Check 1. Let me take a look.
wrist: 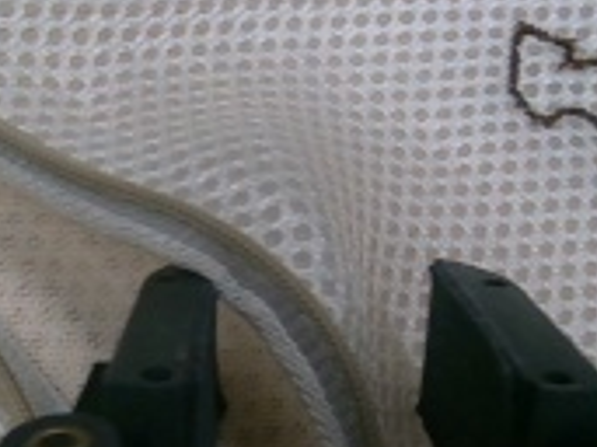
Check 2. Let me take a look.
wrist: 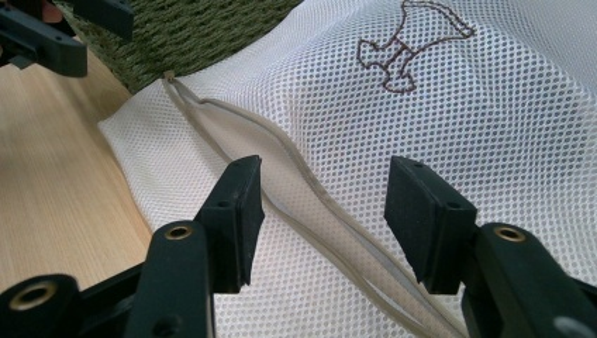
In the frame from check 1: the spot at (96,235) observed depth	9.8 centimetres.
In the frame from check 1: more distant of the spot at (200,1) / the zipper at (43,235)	The spot at (200,1).
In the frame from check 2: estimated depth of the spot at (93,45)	27.6 centimetres.
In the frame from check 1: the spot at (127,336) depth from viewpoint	7.7 centimetres.
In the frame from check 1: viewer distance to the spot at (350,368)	9.3 centimetres.
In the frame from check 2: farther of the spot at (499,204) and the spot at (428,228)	The spot at (499,204).
